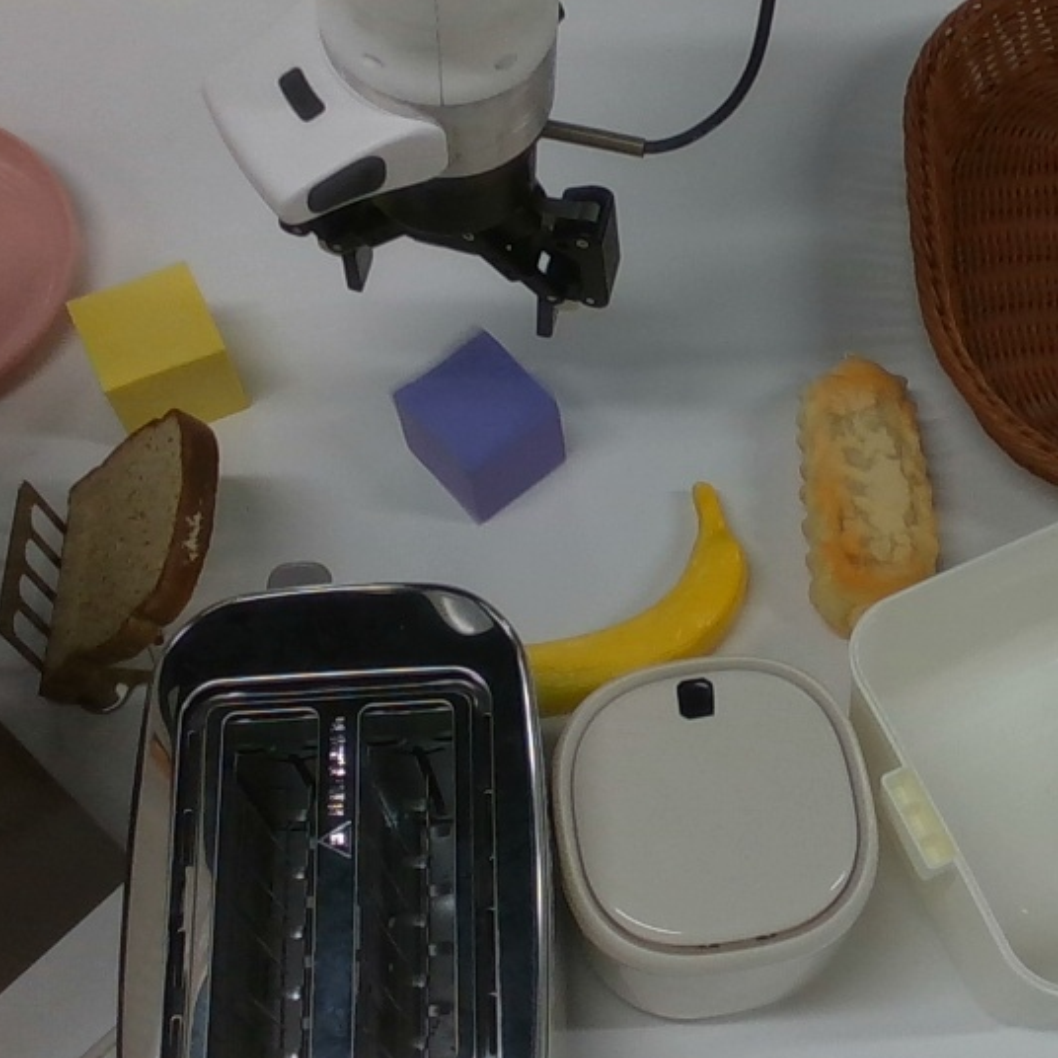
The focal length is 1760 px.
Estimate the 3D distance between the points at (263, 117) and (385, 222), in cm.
12.2
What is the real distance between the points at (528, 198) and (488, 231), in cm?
3.1
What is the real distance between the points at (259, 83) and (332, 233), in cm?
15.1
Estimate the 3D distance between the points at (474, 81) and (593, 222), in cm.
13.3
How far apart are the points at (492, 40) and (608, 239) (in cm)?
17.5
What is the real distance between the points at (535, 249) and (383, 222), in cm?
6.8
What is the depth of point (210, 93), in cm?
64.8
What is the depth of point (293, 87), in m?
0.640
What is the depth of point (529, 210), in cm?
74.6
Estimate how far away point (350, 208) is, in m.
0.799
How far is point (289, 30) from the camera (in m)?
0.645
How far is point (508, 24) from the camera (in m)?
0.609
